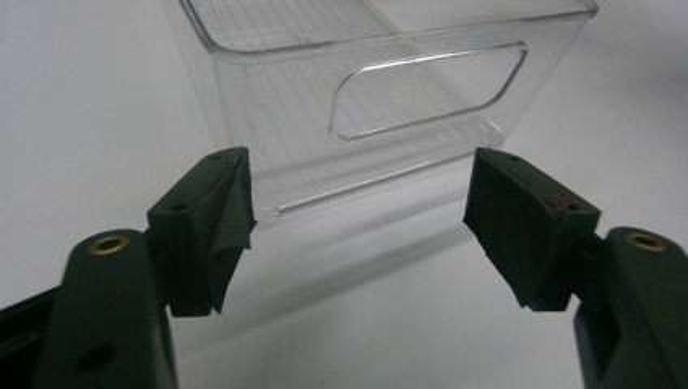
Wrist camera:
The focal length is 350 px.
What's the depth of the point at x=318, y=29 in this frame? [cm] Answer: 25.4 cm.
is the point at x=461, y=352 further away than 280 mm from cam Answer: No.
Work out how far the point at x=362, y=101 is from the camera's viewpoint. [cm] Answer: 21.1 cm.
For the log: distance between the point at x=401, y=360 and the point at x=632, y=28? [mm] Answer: 402 mm.
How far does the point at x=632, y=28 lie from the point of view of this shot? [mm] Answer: 340 mm.
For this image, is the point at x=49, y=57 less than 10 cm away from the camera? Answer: No.
